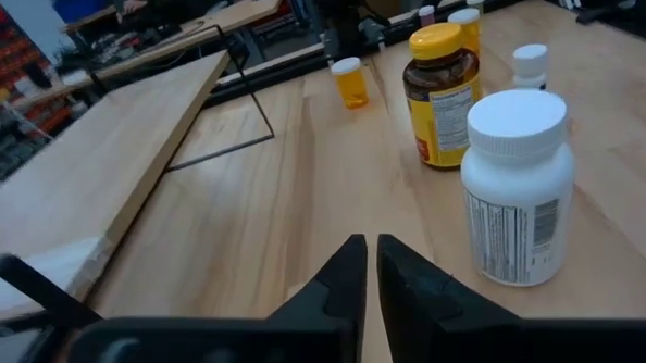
Question: Left or right of the claw is the small white bottle at (518,163)?
Answer: Right

Question: Does reaching the white cap at (518,128) mean moving the hand left or right?
Answer: Right

Question: In the direction the gripper is pointing, how far off is the small white bottle at (518,163), in millimetres? A rough figure will do. Don't use digits.
Answer: Ninety-seven millimetres

